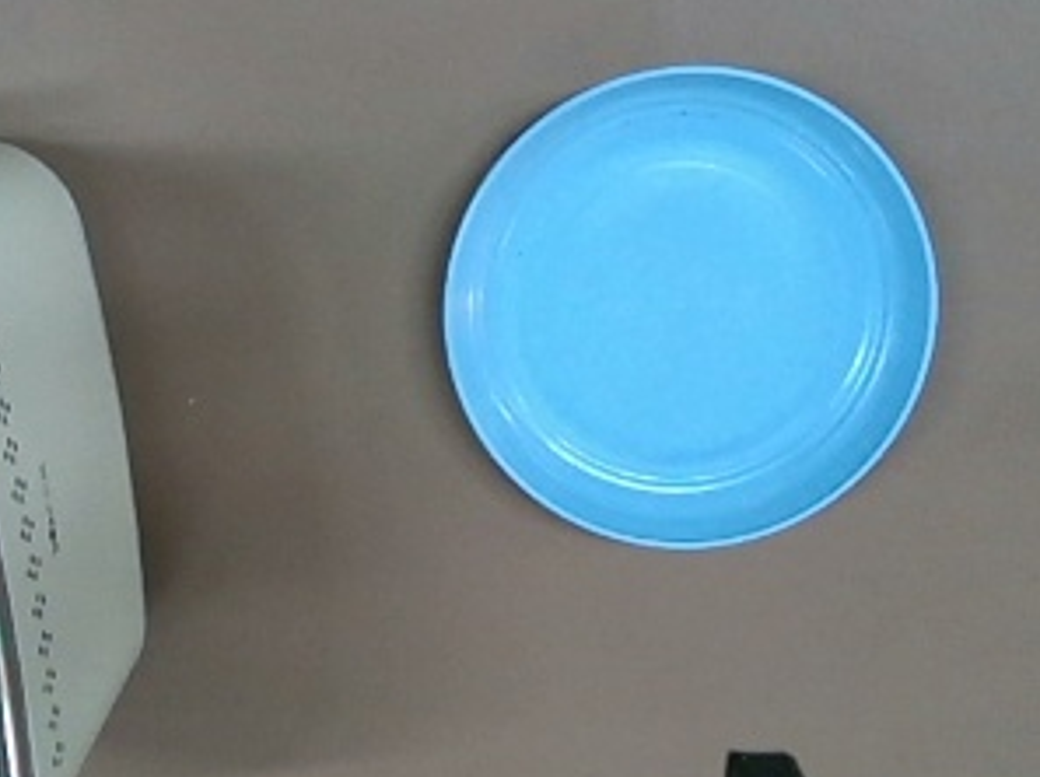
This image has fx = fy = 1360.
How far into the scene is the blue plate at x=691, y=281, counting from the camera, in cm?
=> roughly 56.1 centimeters
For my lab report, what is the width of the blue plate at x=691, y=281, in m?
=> roughly 0.198 meters
